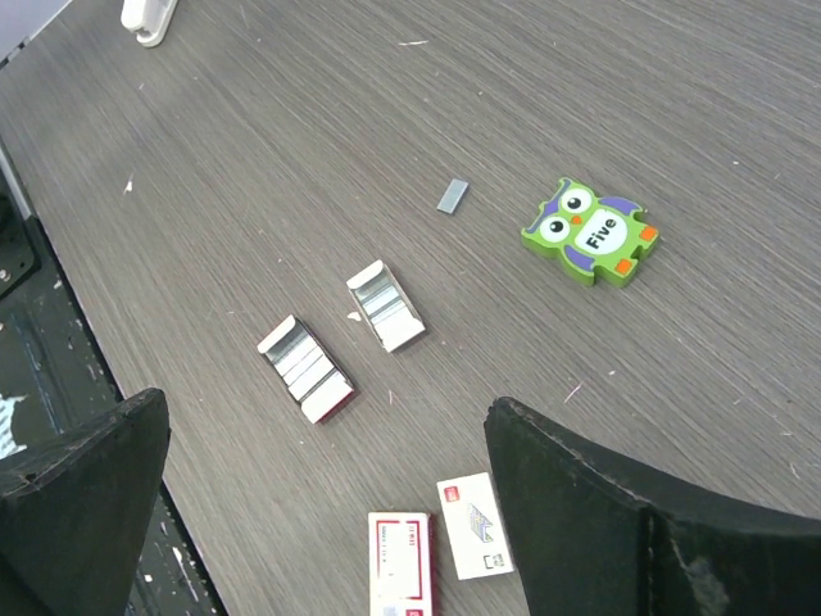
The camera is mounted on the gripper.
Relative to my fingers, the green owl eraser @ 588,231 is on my right.
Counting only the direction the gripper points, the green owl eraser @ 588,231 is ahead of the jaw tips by 0.177 metres.
